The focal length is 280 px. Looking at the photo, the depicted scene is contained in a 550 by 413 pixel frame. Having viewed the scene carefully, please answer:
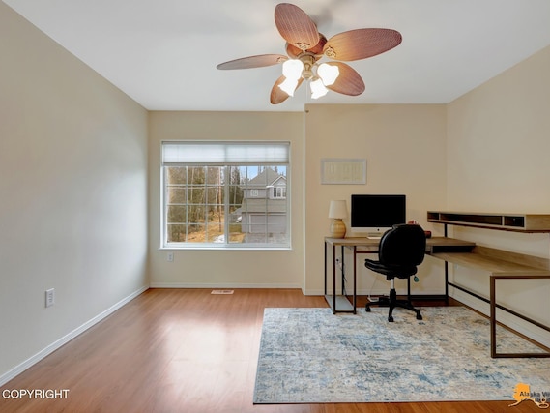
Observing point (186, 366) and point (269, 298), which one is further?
point (269, 298)

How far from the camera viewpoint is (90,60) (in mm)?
2538

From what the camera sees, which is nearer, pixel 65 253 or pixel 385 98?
pixel 65 253

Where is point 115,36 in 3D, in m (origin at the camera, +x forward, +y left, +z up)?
(2.17, 1.26, 1.34)

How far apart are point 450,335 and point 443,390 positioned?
92 cm

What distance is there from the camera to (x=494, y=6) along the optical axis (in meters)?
1.86

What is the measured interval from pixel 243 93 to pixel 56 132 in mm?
1873

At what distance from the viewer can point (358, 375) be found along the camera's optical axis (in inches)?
75.7

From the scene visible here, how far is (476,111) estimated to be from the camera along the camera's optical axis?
10.3 ft

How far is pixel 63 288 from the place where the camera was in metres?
2.33

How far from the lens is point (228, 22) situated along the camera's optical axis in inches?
79.1

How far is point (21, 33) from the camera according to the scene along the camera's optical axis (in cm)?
195

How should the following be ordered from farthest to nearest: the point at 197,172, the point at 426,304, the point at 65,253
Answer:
the point at 197,172
the point at 426,304
the point at 65,253

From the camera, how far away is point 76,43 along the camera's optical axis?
226cm

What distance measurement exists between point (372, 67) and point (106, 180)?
2953mm

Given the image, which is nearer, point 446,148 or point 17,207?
point 17,207

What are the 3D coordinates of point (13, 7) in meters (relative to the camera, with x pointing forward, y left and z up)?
(1.85, 1.77, 1.35)

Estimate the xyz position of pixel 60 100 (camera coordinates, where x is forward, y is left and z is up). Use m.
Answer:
(2.30, 1.80, 0.89)

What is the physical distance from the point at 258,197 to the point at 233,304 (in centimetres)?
153

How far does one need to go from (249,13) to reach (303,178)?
2.25 metres

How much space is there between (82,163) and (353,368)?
2.90m

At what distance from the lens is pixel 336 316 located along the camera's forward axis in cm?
296

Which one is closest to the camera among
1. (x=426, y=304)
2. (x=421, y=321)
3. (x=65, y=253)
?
(x=65, y=253)
